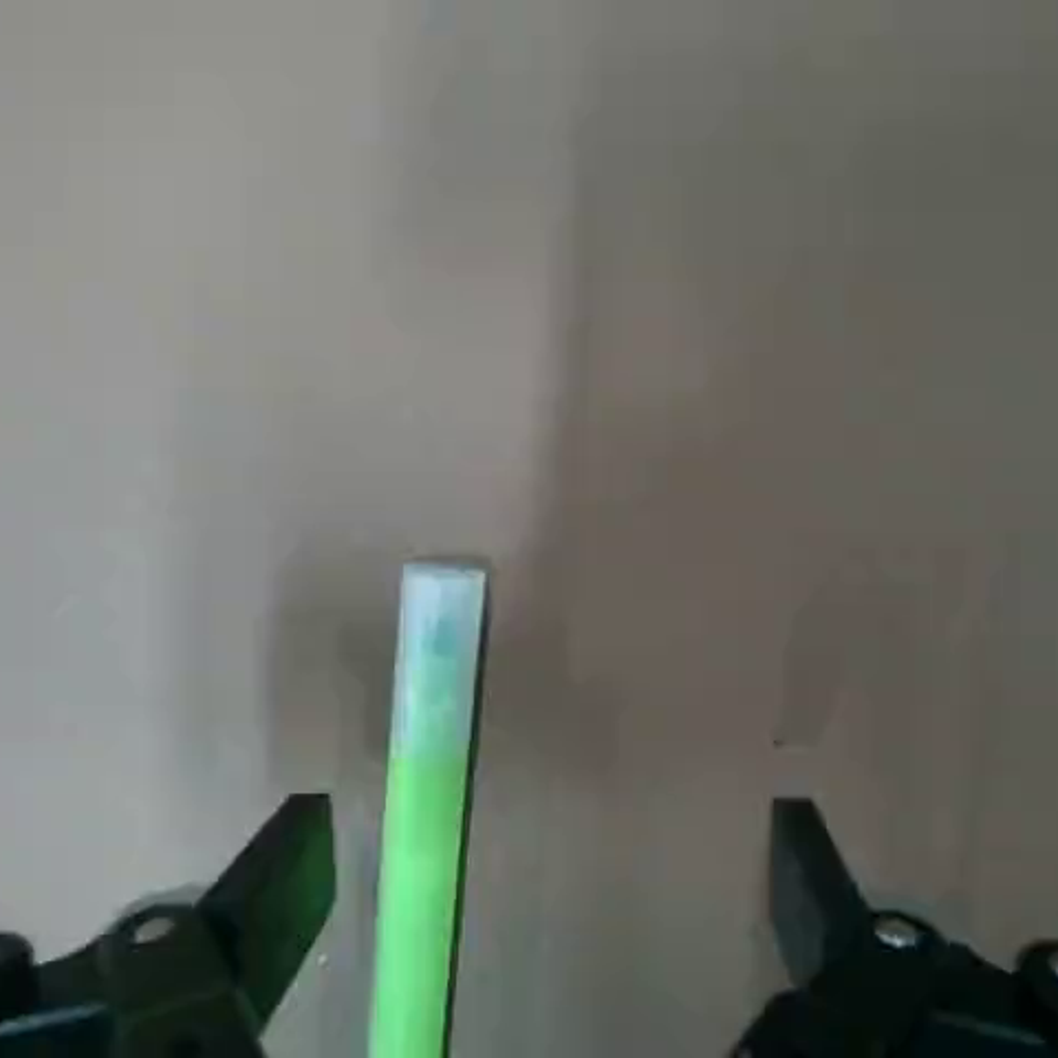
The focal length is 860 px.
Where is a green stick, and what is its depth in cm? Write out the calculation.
Location: (426, 805)
Endpoints: (385, 806), (471, 812)
Span in the image = sqrt((471 - 385)^2 + (812 - 806)^2) = 86 px
Real span: about 1.6 cm
Distance from the camera = focal length * real span / span in the image = 860 * 1.6 / 86 = 16.0 cm
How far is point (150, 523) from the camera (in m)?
0.164
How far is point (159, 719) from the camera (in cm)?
16.9
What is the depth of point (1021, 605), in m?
0.164
